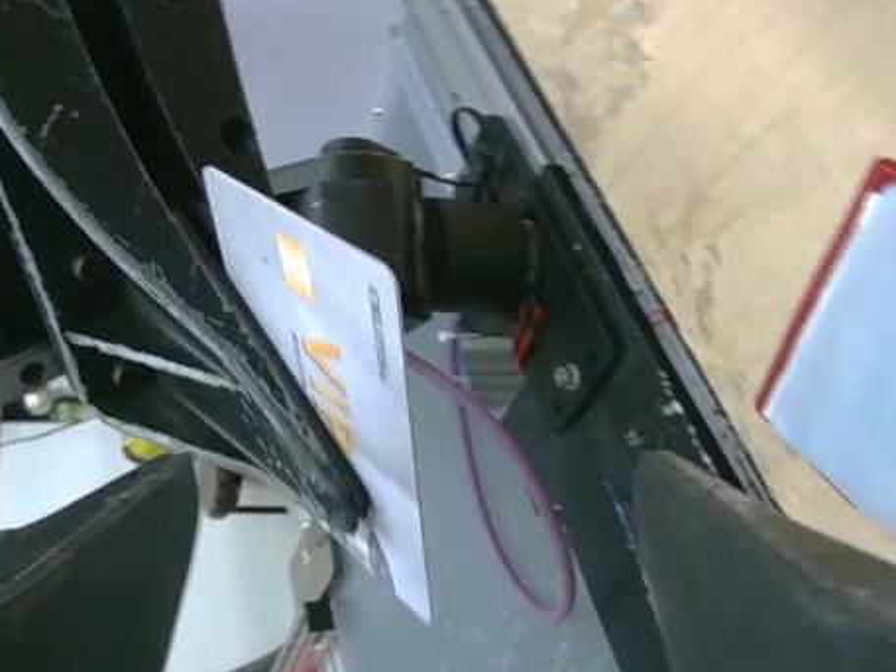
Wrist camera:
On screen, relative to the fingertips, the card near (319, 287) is higher.
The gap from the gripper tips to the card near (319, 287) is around 3.6 centimetres.
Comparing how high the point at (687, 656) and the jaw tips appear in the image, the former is lower.
